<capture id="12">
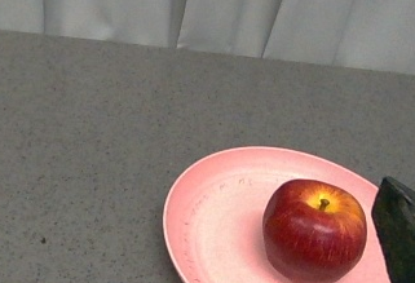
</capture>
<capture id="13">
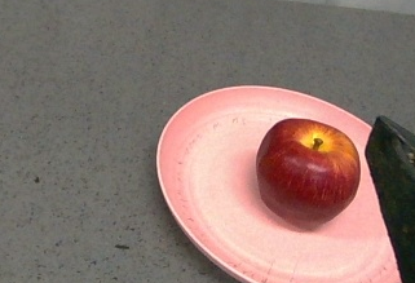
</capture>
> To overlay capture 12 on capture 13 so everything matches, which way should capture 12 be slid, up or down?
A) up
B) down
A) up
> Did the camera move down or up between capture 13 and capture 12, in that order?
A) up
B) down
A) up
